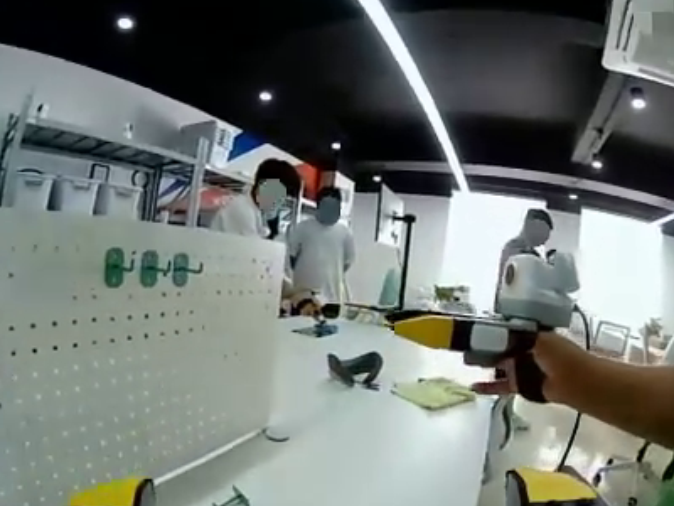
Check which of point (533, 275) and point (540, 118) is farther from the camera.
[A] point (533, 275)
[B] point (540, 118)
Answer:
B
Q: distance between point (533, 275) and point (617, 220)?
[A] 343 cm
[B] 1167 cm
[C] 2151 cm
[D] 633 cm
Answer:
D
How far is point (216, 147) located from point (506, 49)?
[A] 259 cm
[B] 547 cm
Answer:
A
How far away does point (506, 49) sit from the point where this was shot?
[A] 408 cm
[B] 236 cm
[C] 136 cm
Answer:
B
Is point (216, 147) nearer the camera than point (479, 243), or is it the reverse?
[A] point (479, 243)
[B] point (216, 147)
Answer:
B
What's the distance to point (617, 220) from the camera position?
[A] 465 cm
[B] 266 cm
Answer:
A
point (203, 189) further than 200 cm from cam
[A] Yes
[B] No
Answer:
A
